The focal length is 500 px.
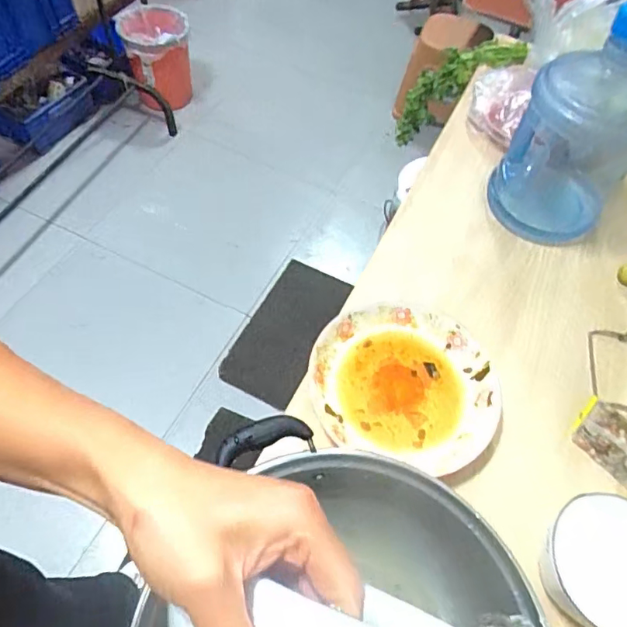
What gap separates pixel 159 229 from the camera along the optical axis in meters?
1.639

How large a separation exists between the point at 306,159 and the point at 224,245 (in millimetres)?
508

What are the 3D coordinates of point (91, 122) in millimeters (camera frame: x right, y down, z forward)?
(-789, -681, 1777)

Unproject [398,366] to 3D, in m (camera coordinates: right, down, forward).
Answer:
(0.096, 0.060, 0.568)

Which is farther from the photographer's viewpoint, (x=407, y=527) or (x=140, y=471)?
(x=407, y=527)

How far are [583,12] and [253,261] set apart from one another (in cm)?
102.9

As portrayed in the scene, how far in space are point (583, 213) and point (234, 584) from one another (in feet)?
2.307

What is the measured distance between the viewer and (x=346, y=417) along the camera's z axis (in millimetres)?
527

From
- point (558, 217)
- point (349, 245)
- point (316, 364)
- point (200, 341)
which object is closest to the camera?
point (316, 364)

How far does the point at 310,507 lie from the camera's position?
0.199m

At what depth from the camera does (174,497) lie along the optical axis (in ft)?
0.650

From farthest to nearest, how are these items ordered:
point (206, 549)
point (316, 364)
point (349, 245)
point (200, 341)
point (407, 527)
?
point (349, 245)
point (200, 341)
point (316, 364)
point (407, 527)
point (206, 549)

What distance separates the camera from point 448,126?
824mm

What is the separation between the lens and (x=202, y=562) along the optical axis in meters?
0.183

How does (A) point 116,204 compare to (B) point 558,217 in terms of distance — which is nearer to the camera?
(B) point 558,217

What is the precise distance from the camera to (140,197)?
5.587 feet

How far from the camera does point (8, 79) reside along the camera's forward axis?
1.532 metres

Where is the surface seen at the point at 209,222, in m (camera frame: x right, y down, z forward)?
(-0.344, -0.303, 1.659)

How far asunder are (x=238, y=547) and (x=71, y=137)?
1.851 meters

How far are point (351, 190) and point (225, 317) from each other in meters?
0.644

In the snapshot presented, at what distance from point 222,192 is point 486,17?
3.935 ft

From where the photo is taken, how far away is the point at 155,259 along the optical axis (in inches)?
61.59
